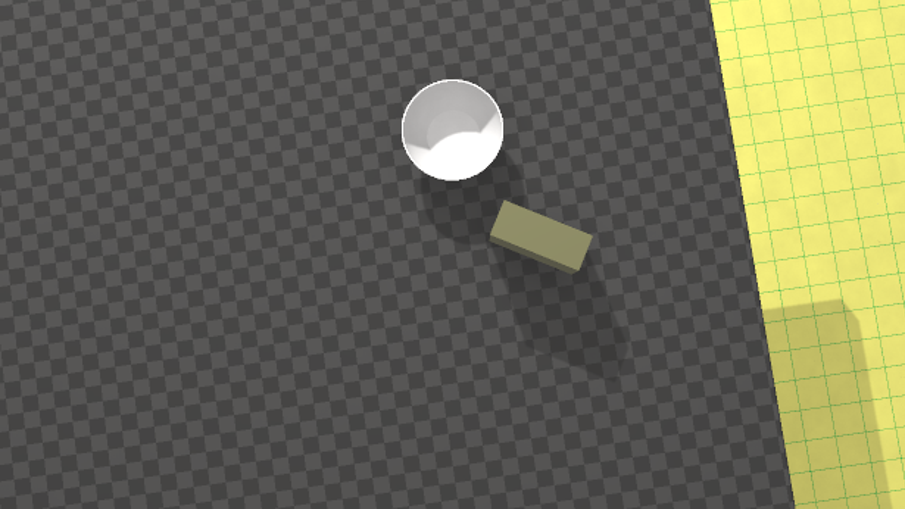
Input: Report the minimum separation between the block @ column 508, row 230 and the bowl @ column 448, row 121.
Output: approx. 33 millimetres
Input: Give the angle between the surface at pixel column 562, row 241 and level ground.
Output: approx. 0°
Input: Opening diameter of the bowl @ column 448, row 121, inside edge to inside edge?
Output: approx. 84 millimetres
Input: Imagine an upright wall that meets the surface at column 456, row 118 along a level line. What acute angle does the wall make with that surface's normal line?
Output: approx. 2°
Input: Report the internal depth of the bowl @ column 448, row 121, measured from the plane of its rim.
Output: approx. 30 millimetres
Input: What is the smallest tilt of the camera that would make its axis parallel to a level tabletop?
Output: approx. 86°
